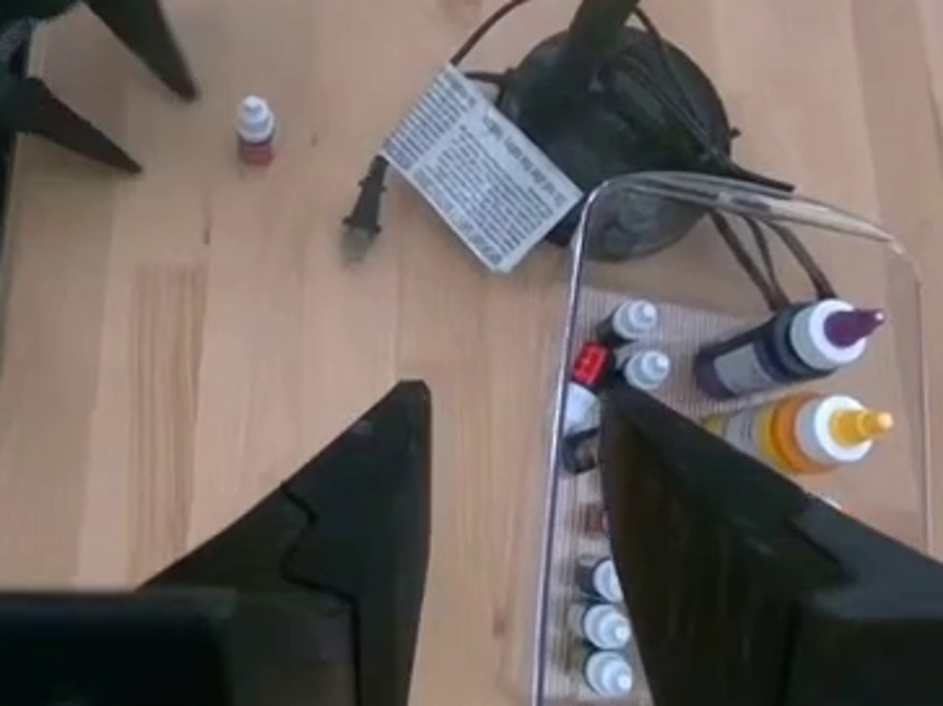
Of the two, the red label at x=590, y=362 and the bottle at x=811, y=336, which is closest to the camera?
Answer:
I'd say the bottle.
